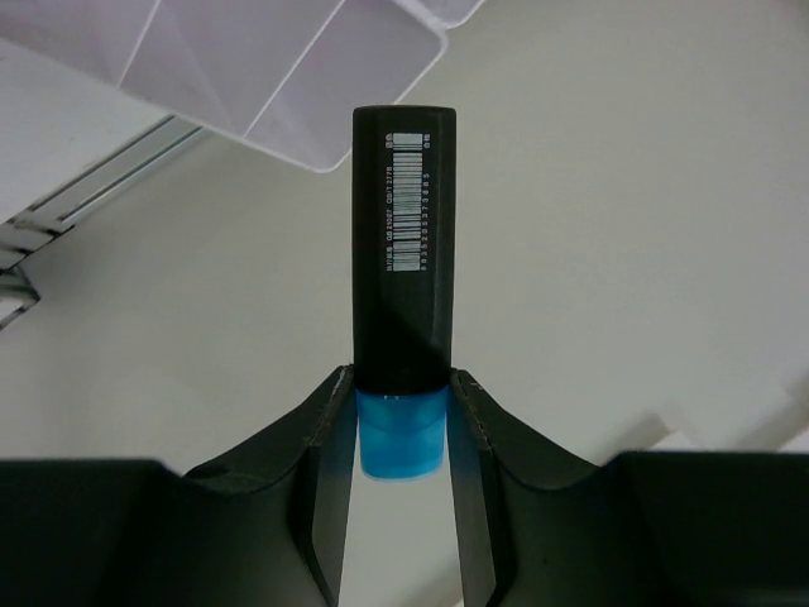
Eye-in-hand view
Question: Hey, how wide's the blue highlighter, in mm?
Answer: 25 millimetres.

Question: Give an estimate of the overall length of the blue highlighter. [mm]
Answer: 98 millimetres.

